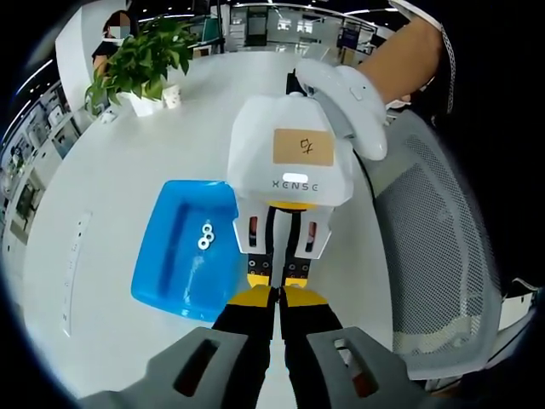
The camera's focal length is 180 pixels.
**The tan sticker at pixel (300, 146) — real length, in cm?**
2.5 centimeters.

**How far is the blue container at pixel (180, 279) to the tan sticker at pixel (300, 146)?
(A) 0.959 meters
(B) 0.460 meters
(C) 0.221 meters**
(C)

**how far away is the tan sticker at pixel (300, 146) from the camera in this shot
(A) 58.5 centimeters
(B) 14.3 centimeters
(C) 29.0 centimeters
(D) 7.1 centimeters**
(D)

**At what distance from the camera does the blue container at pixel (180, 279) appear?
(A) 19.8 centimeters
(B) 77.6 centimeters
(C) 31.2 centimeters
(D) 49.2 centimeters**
(A)

